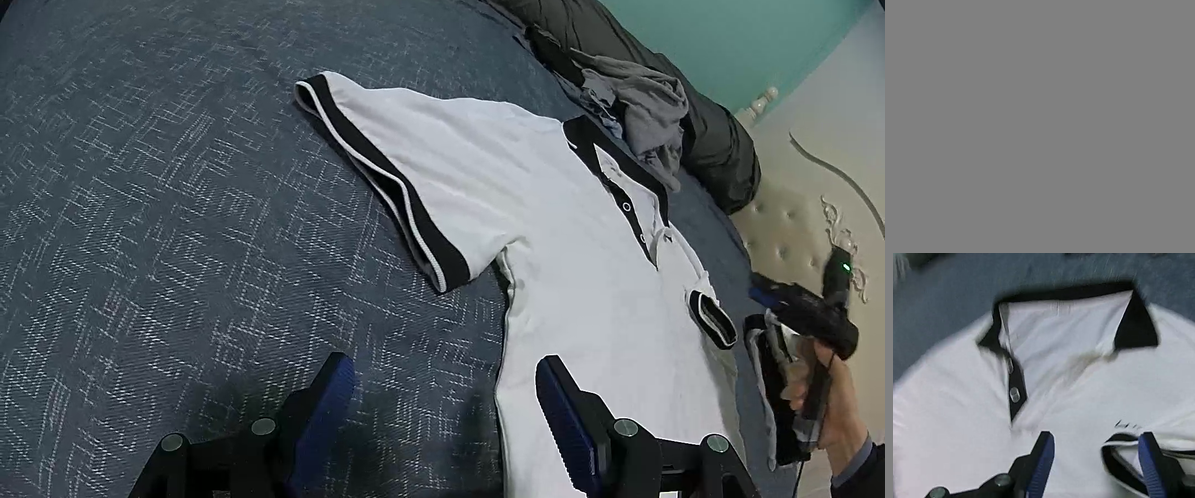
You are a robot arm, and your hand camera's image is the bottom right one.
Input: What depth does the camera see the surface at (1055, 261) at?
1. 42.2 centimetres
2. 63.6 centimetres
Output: 1
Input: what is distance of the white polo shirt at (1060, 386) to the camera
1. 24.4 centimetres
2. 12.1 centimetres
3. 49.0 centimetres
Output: 1
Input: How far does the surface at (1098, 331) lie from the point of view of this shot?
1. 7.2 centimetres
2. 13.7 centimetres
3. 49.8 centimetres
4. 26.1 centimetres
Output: 4
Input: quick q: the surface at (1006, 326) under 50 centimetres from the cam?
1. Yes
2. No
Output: 1
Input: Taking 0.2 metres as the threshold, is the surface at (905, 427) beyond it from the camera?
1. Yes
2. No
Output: 1
